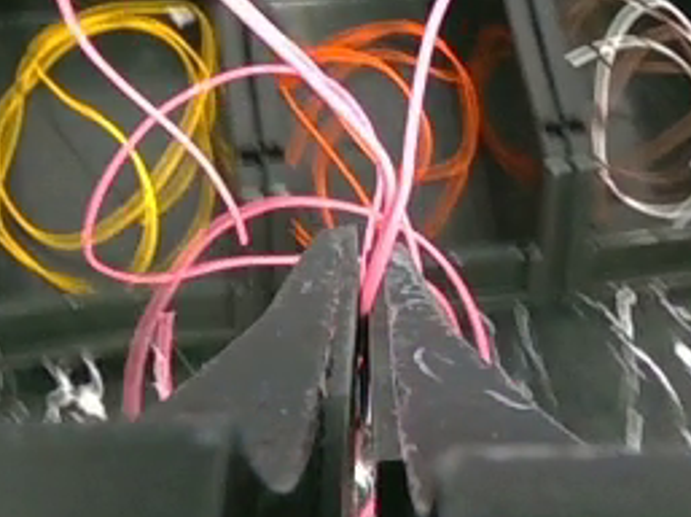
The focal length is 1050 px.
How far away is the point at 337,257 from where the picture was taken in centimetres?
13.2

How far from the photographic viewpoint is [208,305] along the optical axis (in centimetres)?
41.4

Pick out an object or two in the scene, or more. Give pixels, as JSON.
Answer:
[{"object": "yellow cable", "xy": [100, 122]}, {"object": "orange cable", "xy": [383, 111]}]

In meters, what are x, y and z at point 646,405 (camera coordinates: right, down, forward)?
(0.133, 0.064, 0.468)

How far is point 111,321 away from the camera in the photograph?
0.41 meters

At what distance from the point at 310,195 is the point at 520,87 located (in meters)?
0.10

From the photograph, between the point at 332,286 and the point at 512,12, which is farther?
the point at 512,12

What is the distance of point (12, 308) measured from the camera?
0.41m

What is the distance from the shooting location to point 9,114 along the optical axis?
46.8 cm

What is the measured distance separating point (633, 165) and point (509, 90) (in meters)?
0.09

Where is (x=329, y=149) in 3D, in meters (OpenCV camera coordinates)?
(-0.007, -0.049, 0.463)

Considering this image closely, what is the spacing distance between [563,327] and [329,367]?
390mm

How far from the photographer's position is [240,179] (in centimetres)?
39.6

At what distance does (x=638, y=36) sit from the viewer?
51.7 cm

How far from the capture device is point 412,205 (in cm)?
47.9

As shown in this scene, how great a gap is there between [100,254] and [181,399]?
0.37 metres
